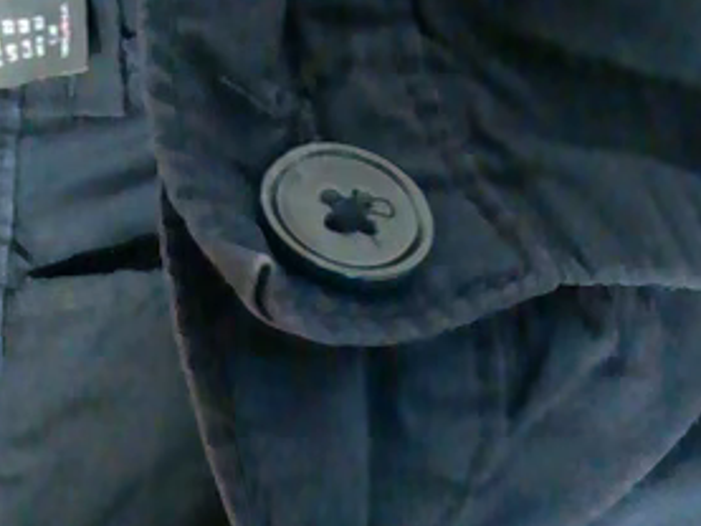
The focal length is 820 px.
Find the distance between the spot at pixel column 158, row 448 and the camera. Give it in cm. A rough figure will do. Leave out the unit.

17

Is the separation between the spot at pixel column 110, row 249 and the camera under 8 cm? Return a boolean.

false

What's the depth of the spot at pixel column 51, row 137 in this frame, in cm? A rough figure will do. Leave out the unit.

16

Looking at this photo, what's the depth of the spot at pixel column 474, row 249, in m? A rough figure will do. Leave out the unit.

0.16

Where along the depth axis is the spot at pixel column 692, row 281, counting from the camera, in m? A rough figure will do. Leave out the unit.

0.17

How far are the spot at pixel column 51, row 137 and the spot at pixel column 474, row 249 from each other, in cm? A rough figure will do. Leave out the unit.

8

